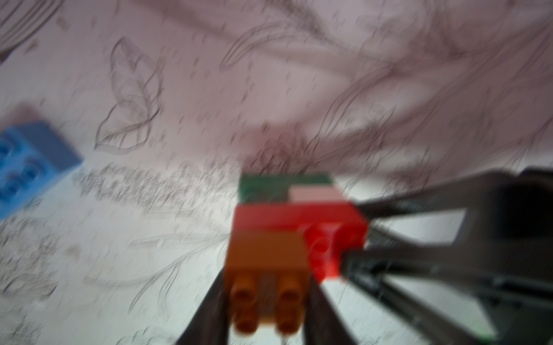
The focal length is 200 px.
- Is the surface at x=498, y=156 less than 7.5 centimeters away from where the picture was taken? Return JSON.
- {"estimate": false}
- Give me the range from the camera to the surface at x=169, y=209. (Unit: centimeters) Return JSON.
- {"estimate_cm": 14.7}
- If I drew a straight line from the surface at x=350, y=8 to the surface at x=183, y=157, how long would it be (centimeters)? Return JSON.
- {"estimate_cm": 13.2}
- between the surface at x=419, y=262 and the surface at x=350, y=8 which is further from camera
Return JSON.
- {"estimate": "surface at x=350, y=8"}
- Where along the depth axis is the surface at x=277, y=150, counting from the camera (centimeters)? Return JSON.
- {"estimate_cm": 13.8}
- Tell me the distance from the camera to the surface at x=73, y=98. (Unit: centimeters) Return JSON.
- {"estimate_cm": 11.5}
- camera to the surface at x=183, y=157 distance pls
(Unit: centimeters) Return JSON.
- {"estimate_cm": 13.4}
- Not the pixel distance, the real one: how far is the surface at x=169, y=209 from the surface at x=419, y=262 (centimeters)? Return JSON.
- {"estimate_cm": 15.1}
